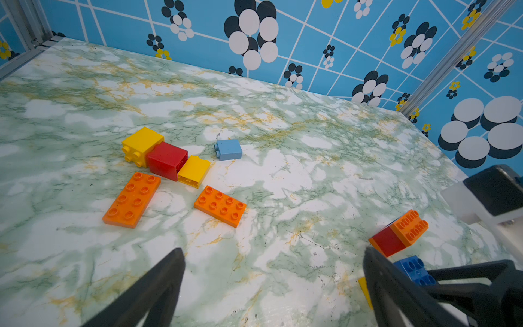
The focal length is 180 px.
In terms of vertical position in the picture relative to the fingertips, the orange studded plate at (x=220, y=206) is further up.
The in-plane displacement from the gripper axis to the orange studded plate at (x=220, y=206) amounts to 0.069 m left and 0.086 m down.
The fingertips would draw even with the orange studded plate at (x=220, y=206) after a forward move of 0.133 m.
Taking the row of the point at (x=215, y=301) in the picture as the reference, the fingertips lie above it.
